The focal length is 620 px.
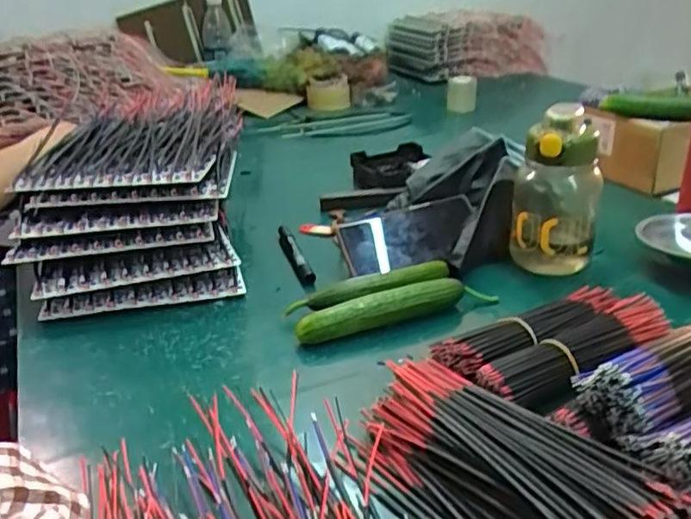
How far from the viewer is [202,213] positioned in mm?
633

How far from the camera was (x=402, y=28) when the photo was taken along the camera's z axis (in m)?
1.616

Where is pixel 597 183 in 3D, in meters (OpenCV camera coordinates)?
(0.259, -0.078, 0.633)

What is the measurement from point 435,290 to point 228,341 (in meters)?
0.202

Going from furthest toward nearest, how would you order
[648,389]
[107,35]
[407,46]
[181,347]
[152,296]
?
[407,46]
[107,35]
[152,296]
[181,347]
[648,389]

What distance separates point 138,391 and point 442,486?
10.00 inches

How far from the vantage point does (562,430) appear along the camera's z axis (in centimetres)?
39.9

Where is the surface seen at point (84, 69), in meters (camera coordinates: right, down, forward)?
(-0.457, -0.333, 1.082)

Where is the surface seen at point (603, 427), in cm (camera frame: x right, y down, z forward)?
(17.3, 11.2, 41.3)

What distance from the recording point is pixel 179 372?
0.521 m

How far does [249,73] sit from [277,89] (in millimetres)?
95

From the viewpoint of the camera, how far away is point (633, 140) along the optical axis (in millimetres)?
884

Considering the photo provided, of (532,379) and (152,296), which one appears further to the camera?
(152,296)

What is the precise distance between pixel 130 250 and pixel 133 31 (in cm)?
69.3

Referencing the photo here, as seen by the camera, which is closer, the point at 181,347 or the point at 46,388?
the point at 46,388

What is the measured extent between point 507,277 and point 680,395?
27.9 cm

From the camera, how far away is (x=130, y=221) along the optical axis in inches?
24.33

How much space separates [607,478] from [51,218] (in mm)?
538

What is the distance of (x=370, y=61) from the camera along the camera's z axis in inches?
55.91

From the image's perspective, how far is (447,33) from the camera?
1.533 metres

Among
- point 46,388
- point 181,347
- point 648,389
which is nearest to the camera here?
point 648,389

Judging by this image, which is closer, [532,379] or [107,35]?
[532,379]

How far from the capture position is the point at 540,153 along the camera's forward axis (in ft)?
2.007
